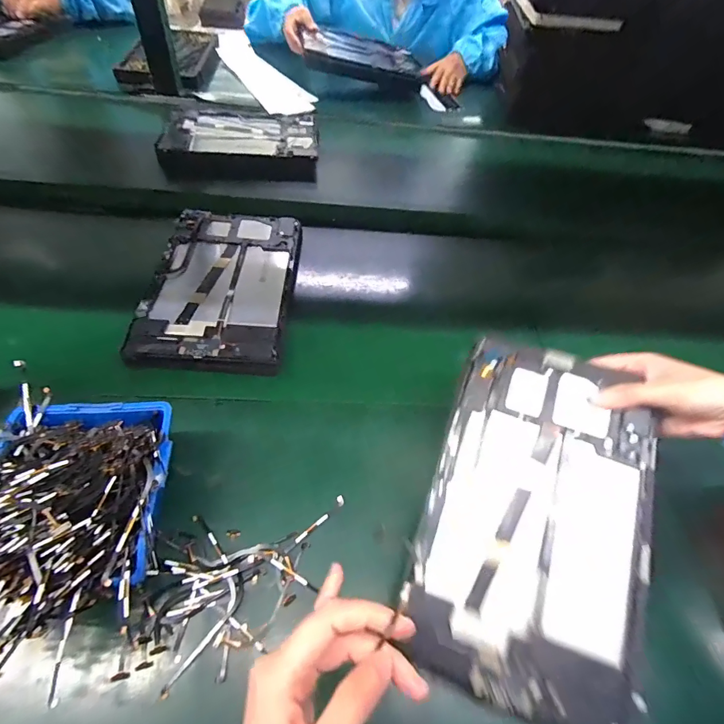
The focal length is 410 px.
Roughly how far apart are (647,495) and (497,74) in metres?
0.99

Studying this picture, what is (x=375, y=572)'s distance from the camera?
32.0cm

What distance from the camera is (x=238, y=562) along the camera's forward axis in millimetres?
316

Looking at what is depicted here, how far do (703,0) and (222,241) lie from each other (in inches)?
38.72

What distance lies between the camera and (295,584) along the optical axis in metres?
0.32

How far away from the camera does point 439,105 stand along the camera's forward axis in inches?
34.82

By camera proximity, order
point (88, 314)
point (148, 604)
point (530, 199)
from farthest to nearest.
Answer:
point (530, 199) > point (88, 314) > point (148, 604)

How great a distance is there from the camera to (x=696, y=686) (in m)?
0.31

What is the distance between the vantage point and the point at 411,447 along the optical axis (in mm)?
398

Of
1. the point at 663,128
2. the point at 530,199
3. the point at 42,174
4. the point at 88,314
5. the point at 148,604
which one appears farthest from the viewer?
the point at 663,128

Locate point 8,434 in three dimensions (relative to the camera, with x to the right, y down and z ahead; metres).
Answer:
(-0.261, 0.054, 0.304)

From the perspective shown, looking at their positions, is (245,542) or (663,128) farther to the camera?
(663,128)

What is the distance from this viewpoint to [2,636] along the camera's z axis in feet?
0.75

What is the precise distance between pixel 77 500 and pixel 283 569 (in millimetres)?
151

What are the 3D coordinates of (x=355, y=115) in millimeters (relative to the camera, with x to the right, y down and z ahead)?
(-13, -520, 866)

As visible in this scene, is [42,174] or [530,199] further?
[42,174]

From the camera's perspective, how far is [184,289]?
46.6cm

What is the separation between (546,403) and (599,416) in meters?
0.04

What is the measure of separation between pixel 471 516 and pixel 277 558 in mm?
153

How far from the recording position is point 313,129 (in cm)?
73.6

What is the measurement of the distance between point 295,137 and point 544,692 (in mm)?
777

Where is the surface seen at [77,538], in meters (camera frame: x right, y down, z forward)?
(-0.179, 0.111, 0.258)

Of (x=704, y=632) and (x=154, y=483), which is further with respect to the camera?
(x=704, y=632)
